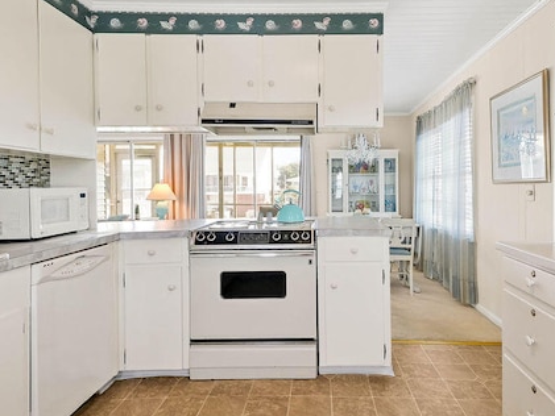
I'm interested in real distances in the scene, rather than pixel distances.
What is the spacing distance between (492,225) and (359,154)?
2720mm

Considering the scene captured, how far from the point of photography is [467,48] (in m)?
3.23

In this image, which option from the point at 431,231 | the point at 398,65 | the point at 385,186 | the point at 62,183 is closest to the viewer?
the point at 62,183

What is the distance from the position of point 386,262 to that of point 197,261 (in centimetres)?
126

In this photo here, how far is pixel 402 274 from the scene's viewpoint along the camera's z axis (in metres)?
4.74

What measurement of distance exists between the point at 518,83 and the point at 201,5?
2.49m

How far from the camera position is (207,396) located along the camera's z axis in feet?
7.75

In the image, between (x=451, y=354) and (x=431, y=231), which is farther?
(x=431, y=231)

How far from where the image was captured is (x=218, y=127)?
110 inches

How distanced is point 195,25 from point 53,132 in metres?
1.21

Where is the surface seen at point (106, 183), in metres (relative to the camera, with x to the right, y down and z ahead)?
(-2.84, -0.43, 6.63)

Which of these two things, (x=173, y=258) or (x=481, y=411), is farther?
(x=173, y=258)

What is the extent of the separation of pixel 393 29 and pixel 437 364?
8.77 ft

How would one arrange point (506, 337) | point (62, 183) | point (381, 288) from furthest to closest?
1. point (62, 183)
2. point (381, 288)
3. point (506, 337)

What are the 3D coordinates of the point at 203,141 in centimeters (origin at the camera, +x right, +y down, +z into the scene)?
(-117, -111, 617)

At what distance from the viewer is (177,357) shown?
257 centimetres

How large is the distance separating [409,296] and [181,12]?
366cm

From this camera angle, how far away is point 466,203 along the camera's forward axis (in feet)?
12.1

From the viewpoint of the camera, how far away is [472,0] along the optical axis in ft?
7.75

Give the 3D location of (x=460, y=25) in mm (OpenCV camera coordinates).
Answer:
(1524, -1518, 2771)

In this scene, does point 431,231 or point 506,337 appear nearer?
point 506,337

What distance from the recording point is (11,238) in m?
2.18

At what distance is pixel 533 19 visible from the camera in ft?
7.96
